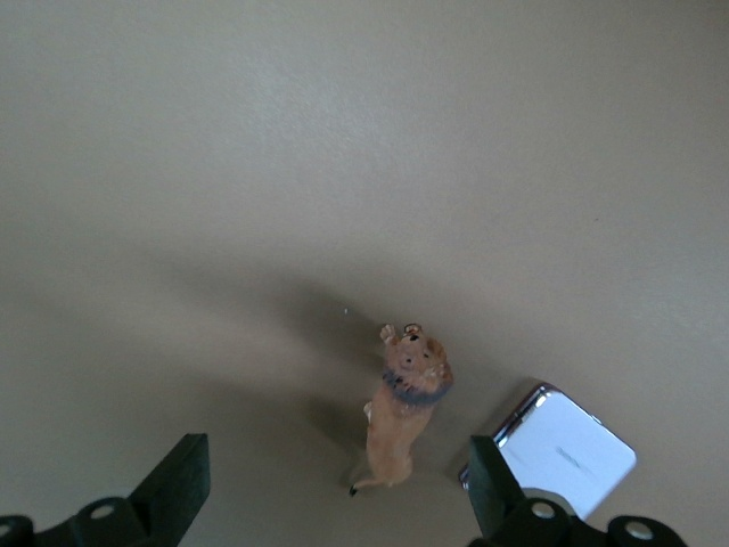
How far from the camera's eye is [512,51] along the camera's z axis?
0.817ft

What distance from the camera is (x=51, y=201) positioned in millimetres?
253

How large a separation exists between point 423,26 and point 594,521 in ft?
1.10

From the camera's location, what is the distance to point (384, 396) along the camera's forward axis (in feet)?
0.76

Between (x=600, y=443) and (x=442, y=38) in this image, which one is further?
(x=600, y=443)

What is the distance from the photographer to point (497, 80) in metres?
0.25

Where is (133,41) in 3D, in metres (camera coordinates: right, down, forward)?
(-0.129, -0.130, 0.241)

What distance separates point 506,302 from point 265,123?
0.585 feet

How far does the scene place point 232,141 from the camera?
9.90 inches

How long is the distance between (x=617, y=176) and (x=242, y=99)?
0.23m

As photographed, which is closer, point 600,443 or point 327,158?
point 327,158

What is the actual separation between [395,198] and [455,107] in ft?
0.20

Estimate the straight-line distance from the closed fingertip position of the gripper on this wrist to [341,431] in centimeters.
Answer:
12.4

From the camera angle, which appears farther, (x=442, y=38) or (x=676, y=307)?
(x=676, y=307)

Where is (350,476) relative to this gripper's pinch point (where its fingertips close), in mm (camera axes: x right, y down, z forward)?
(-1, 68, 124)

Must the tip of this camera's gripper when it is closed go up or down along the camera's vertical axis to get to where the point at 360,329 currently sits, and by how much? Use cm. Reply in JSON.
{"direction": "up", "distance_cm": 3.1}

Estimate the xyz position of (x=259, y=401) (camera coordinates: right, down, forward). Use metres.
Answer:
(-0.069, 0.078, 0.278)

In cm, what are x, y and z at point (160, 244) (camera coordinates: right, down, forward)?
(-12.3, -2.0, 25.9)

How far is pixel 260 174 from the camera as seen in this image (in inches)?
10.05

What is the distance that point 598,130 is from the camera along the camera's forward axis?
258 mm

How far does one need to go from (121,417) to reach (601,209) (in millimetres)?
324

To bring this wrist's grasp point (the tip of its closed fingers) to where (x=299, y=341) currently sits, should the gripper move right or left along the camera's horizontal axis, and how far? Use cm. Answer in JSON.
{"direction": "left", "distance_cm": 3.2}

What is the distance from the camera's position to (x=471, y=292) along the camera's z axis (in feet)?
0.89

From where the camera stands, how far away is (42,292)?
0.26 meters

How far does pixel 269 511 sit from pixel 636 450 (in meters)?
0.25
